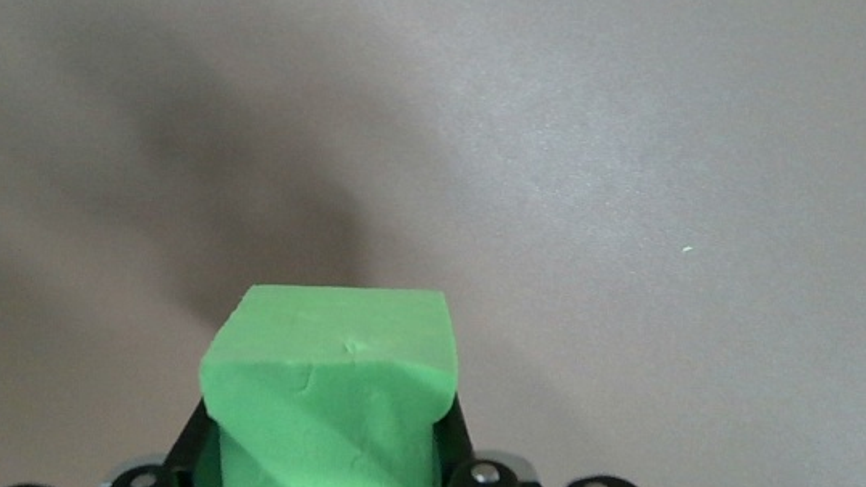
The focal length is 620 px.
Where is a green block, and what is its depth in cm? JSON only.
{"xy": [330, 383], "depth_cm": 13.5}
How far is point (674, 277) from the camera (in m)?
0.256
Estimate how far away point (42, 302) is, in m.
0.273
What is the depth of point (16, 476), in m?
0.288
